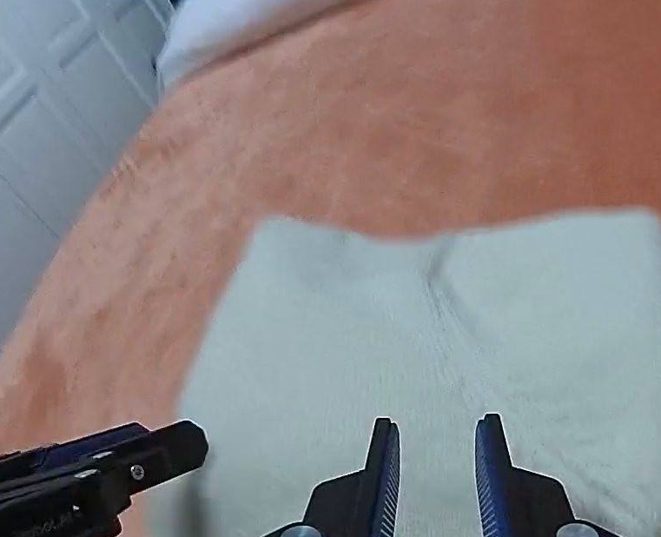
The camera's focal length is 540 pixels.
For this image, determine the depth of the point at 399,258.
roughly 262 mm
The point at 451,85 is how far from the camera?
roughly 511 mm
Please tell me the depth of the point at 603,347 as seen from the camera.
roughly 165 mm
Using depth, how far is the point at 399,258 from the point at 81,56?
roughly 1821 mm
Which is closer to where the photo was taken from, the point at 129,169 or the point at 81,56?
the point at 129,169
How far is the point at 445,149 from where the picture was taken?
roughly 435 mm
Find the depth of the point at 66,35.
roughly 1584 mm
